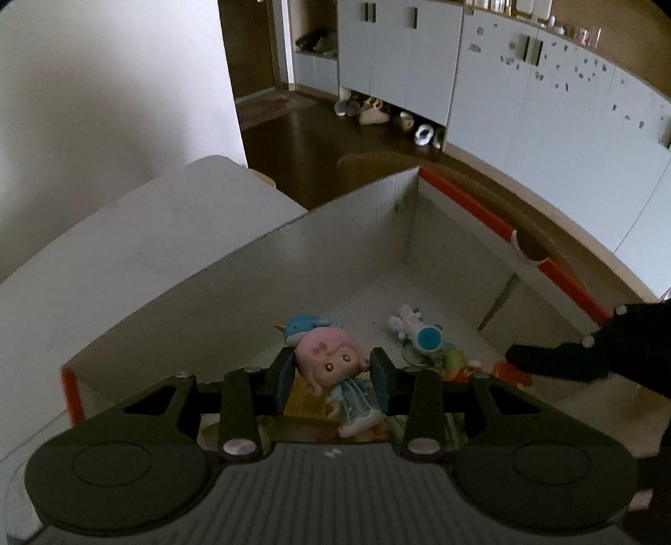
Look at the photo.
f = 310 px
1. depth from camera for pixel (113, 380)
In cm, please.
Approximately 14.7cm.
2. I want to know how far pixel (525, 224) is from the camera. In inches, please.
Approximately 10.7in.
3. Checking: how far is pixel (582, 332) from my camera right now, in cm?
Approximately 14.6cm.
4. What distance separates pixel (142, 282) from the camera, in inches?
Approximately 11.3in.
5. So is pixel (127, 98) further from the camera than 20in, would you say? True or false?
True.
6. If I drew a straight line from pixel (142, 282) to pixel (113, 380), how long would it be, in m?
Approximately 0.167m.
